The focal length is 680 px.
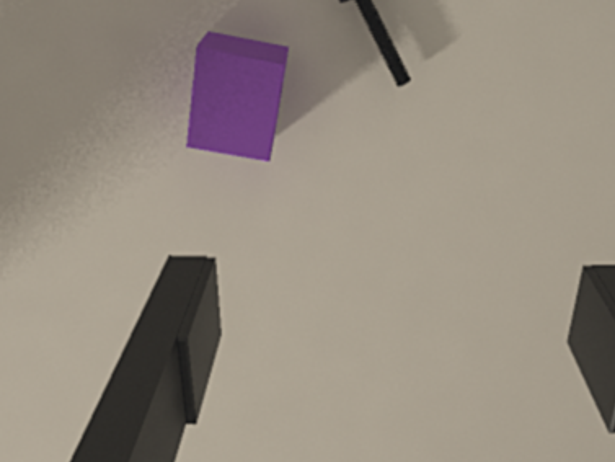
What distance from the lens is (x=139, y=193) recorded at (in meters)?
0.224

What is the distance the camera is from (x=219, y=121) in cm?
19.0

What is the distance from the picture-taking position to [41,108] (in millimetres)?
212

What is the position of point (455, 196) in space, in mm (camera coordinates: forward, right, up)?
(222, 49, 11)

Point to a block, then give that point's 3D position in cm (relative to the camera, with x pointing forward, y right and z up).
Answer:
(235, 95), at (18.7, -1.9, 3.7)

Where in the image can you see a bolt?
(372, 20)

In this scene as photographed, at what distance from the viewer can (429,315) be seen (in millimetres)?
243

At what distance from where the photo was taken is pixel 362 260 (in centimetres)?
23.4

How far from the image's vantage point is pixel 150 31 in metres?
0.201

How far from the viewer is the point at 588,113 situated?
8.22 inches

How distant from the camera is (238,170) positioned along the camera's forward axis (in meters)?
0.220

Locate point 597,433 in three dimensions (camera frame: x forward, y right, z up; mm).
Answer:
(267, 116, -81)

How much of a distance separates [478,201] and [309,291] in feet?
0.216
